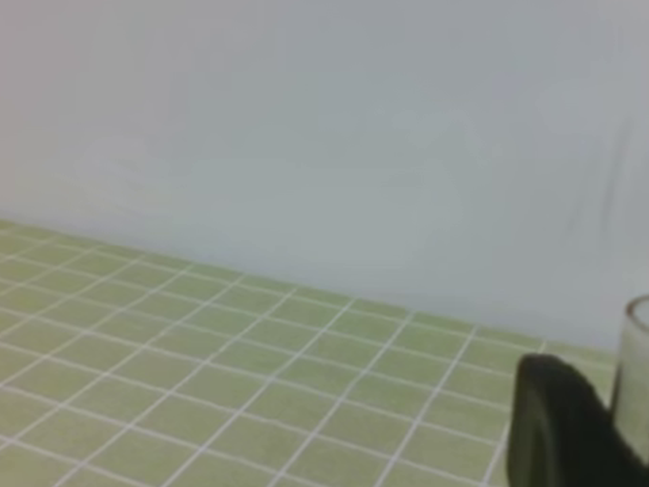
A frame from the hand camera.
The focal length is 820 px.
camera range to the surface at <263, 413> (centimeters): 46.9
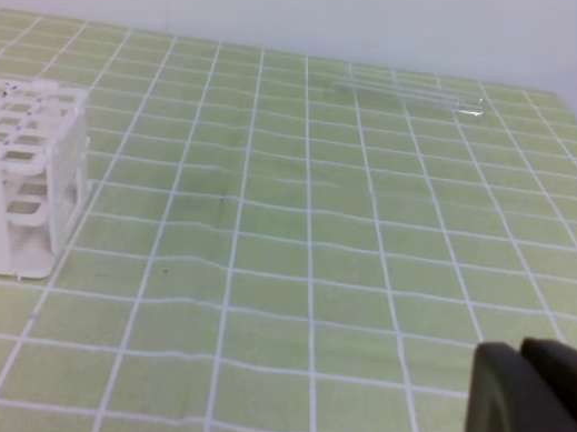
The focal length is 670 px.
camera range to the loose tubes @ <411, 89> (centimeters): 69.3
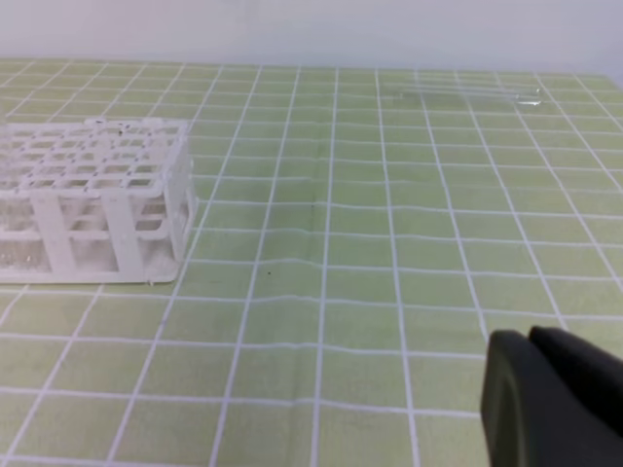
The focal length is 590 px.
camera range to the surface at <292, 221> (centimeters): 43.5
